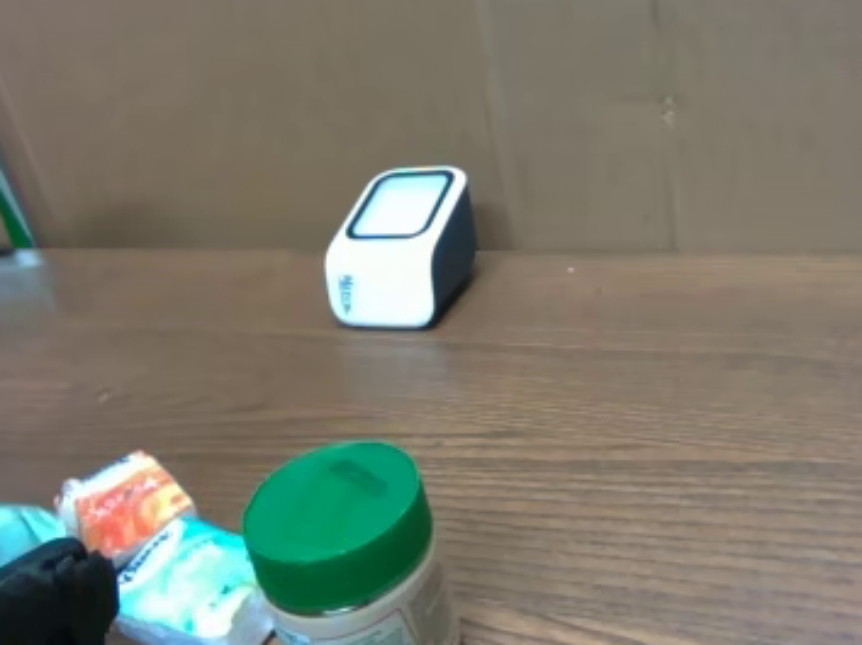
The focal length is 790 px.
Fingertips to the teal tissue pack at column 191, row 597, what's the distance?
28.2 cm
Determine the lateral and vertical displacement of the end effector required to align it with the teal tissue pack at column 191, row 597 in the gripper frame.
left 13.6 cm, down 17.9 cm
